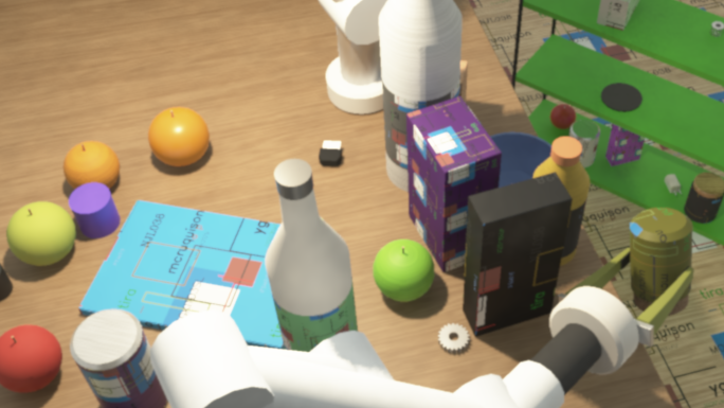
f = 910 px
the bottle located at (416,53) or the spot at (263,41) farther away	The spot at (263,41).
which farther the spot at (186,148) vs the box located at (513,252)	The spot at (186,148).
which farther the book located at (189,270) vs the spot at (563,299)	The book located at (189,270).
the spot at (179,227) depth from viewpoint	1.082 m.
